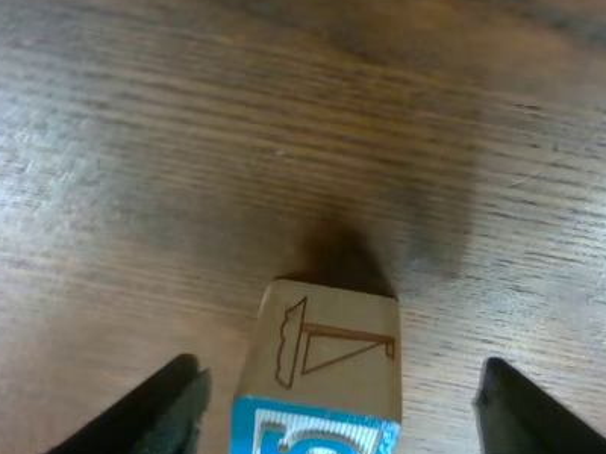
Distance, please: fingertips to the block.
The straight-line distance between the gripper tips and the block is 0.4 in.

